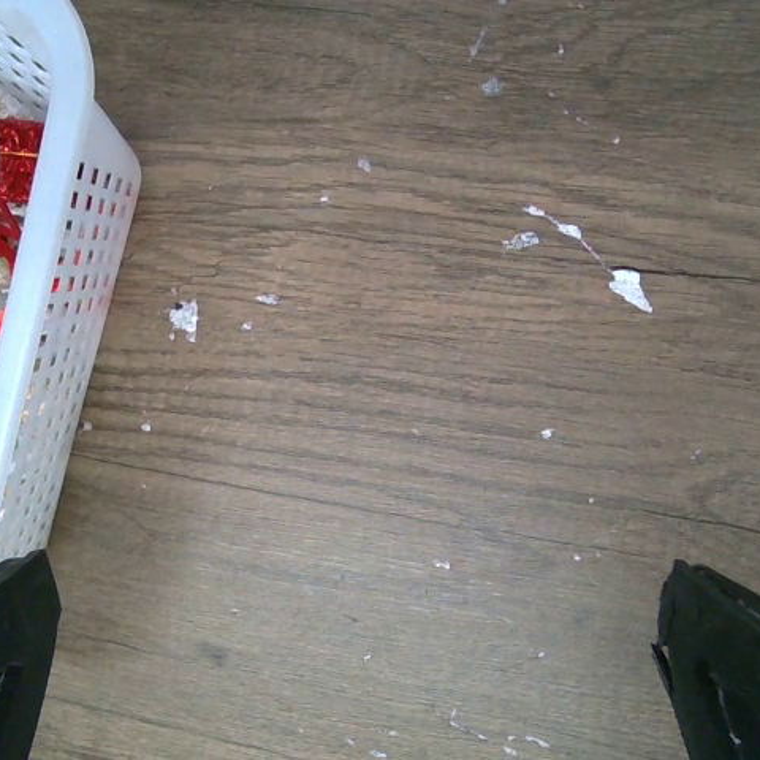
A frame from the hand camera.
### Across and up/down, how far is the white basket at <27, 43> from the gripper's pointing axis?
left: 12.0 centimetres, then up: 8.7 centimetres

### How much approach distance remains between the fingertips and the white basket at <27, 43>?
around 16.3 centimetres

